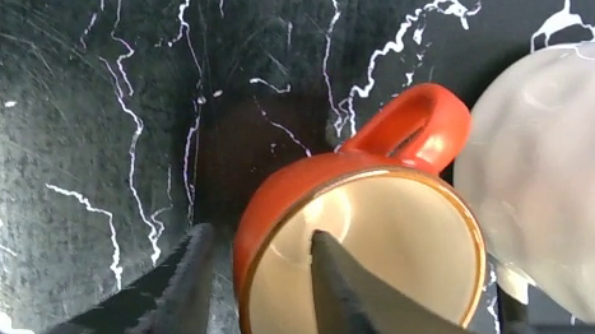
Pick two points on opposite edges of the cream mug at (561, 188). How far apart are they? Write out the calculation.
Physical size ≈ 8.1 cm
Edges: (561, 46), (561, 305)
Size in the image = 305 - 46 = 259 px
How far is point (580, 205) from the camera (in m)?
0.122
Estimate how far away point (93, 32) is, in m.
0.141
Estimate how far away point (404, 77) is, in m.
0.168
